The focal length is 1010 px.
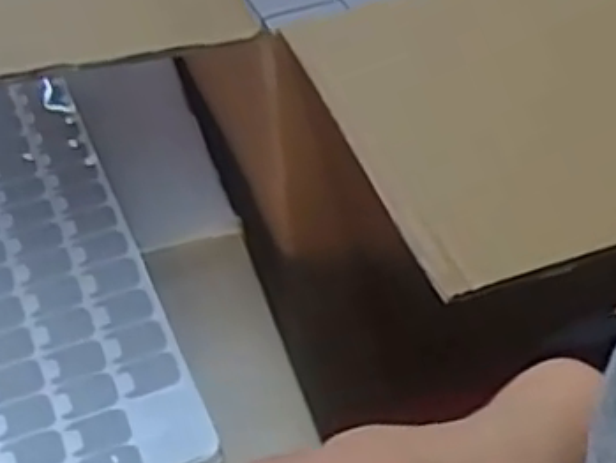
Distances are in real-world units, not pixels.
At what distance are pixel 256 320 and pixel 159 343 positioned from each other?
0.06 metres

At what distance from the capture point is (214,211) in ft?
2.38

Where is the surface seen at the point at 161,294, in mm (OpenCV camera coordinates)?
(-90, 39, 615)

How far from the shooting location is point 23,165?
71.2 cm

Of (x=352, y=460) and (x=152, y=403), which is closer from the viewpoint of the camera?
(x=352, y=460)

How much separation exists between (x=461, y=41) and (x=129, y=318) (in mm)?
254

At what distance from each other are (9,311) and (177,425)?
0.14m

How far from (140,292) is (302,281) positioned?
0.331 ft

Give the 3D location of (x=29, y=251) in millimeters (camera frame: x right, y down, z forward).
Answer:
(-179, 13, 635)

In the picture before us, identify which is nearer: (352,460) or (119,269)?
(352,460)

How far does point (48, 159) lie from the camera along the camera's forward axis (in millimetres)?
720

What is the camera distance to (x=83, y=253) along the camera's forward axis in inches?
24.67

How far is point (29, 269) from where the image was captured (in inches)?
24.52

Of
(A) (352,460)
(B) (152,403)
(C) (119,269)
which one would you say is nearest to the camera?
(A) (352,460)

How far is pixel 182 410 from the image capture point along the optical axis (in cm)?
54.8

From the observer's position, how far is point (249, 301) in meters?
0.62

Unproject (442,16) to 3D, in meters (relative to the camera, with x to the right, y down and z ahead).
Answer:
(0.074, -0.119, 0.579)

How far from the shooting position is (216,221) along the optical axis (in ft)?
2.38

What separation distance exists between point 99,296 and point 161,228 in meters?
0.13

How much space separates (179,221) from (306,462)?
1.515ft

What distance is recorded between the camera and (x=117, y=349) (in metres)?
0.58

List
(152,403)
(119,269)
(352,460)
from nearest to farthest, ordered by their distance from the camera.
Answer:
(352,460) < (152,403) < (119,269)
